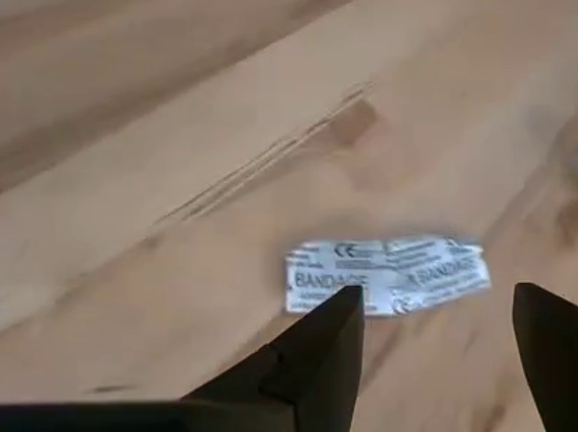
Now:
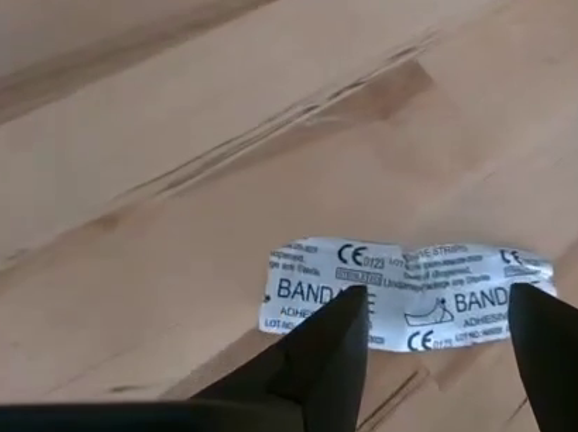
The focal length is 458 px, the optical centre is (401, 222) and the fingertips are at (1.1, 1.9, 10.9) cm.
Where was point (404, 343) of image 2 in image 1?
[390, 308]
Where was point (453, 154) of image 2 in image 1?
[400, 170]
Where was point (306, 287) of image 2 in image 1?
[314, 278]
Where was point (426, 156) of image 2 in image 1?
[382, 173]
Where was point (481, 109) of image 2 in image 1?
[416, 134]
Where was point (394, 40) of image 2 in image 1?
[345, 84]
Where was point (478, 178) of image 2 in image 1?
[419, 187]
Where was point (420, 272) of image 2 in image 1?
[395, 257]
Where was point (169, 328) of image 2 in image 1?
[217, 319]
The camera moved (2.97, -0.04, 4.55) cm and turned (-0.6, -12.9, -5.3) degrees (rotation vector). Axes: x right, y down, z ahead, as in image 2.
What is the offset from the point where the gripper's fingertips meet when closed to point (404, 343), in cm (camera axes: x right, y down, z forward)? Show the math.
Match in image 1: (390, 308)
Lens distortion: small
With the camera's turn undone = (390, 308) rotated by (0.6, 12.9, 5.3) degrees = (486, 308)
Disparity in x = 486 - 404 = 82 px
Pixels from centre = 486 - 401 = 85 px
Depth = (focal length · move right - pixels from centre · move ahead) / disparity = (458 · 2.97 - 85 · 4.55) / 82 = (1360.26 - 386.75) / 82 = 973.51 / 82 = 11.9 cm
Right of the camera = (x - centre x) · depth / focal length = (404 - 401) · 11.9 / 458 = 0.1 cm
Down from the camera = (y - centre y) · depth / focal length = (343 - 222) · 11.9 / 458 = 3.1 cm
Offset = (right, down, depth) - fingertips = (0.1, 3.1, 11.9) - (1.1, 1.9, 10.9) = (-1.0, 1.2, 1.0) cm
Is that point where the fingertips would close? maybe
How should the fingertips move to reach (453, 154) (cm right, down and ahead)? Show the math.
Match in image 1: (400, 170)
Lens distortion: small
With the camera's turn undone = (400, 170) rotated by (0.6, 12.9, 5.3) degrees = (510, 169)
Disparity in x = 510 - 453 = 57 px
Pixels from centre = 510 - 401 = 109 px
Depth = (focal length · move right - pixels from centre · move ahead) / disparity = (458 · 2.97 - 109 · 4.55) / 57 = (1360.26 - 495.95) / 57 = 864.31 / 57 = 15.2 cm
Right of the camera = (x - centre x) · depth / focal length = (453 - 401) · 15.2 / 458 = 1.7 cm
Down from the camera = (y - centre y) · depth / focal length = (154 - 222) · 15.2 / 458 = -2.3 cm
Offset = (right, down, depth) - fingertips = (1.7, -2.3, 15.2) - (1.1, 1.9, 10.9) = (0.6, -4.2, 4.3) cm
Is that point where the fingertips would close? no
